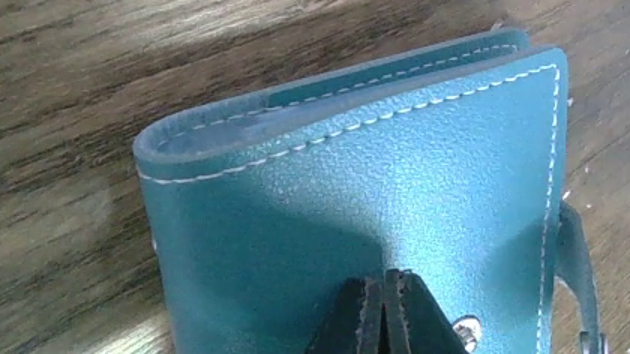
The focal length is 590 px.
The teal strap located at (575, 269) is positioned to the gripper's right.
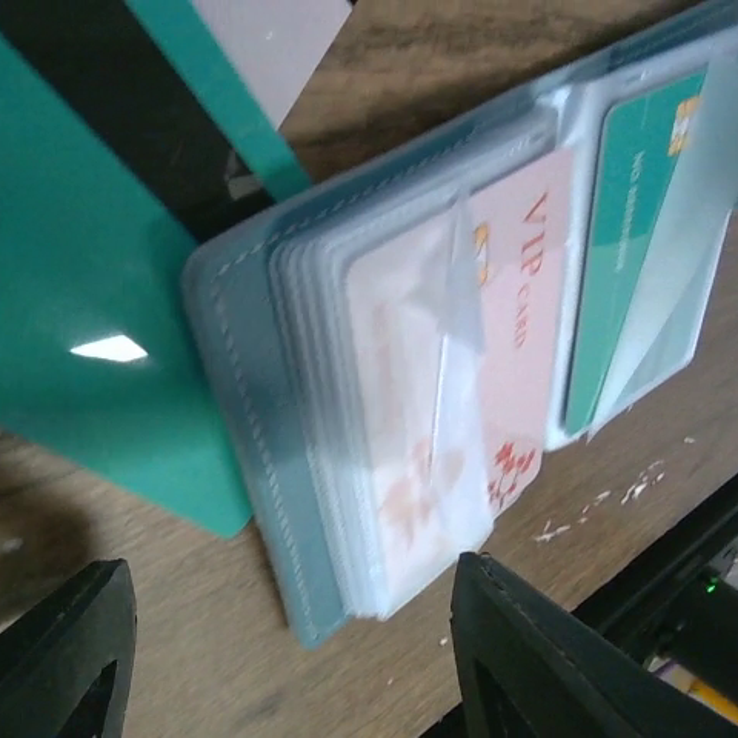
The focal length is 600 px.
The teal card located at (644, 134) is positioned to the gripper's right.
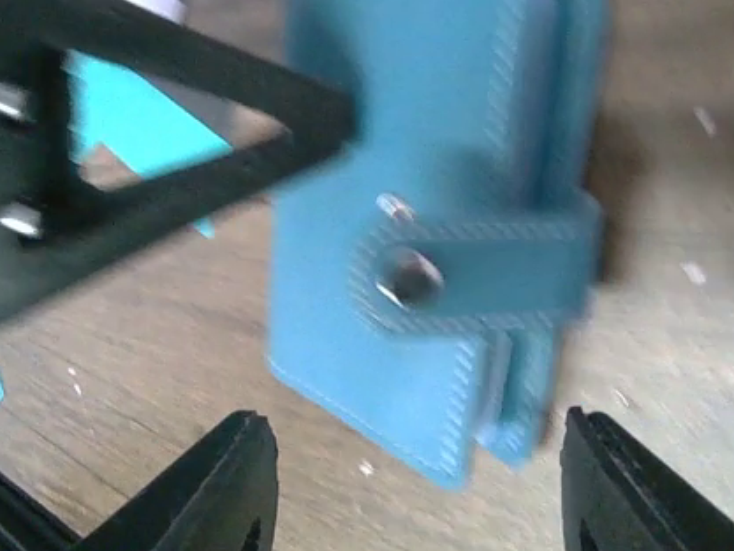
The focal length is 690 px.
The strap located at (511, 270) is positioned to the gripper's right.
